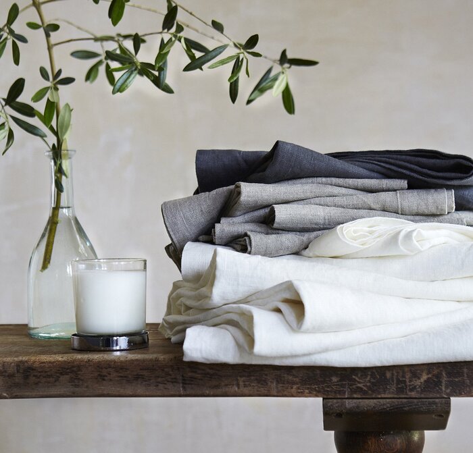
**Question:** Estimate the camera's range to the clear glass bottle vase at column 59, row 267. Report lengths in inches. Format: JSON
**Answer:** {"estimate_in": 46.6}

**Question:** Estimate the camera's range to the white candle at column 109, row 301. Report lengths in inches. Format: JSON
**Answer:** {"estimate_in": 39.5}

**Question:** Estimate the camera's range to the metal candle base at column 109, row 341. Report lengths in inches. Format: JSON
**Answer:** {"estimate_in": 39.6}

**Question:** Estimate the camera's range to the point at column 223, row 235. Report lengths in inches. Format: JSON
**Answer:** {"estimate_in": 40.9}

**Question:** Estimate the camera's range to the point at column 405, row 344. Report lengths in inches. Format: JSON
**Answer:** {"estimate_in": 36.0}

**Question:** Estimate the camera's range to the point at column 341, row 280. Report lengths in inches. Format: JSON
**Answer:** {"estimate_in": 37.9}

